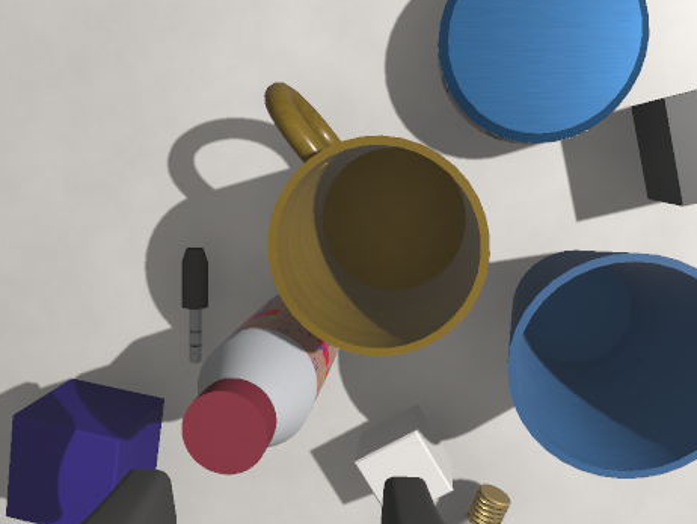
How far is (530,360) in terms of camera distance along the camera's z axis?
0.295 meters

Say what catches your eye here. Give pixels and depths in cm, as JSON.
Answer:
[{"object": "can", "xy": [542, 36], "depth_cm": 26.6}, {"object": "mug", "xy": [373, 236], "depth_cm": 32.0}, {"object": "block", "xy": [403, 453], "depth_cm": 30.4}, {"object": "cup", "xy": [626, 361], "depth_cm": 29.7}, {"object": "bottle", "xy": [255, 390], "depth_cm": 22.3}, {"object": "plug", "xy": [195, 296], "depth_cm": 32.7}]

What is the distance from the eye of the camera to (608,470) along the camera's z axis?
0.235m

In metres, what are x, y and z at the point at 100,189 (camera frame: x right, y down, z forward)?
(-0.130, -0.038, 0.338)

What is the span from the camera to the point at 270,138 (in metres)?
0.322

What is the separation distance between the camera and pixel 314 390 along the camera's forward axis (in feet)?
0.842

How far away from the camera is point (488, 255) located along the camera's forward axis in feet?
0.712

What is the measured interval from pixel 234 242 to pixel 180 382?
84 millimetres

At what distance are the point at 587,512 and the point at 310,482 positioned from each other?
0.480ft

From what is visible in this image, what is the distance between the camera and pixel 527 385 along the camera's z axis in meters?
0.261

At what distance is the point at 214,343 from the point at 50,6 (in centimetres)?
18.9

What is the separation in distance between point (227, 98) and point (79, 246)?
4.45 inches

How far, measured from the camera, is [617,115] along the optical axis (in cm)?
30.0

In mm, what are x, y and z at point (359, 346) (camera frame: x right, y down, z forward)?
(4, 30, 228)

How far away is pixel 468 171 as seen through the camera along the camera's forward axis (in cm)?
31.3
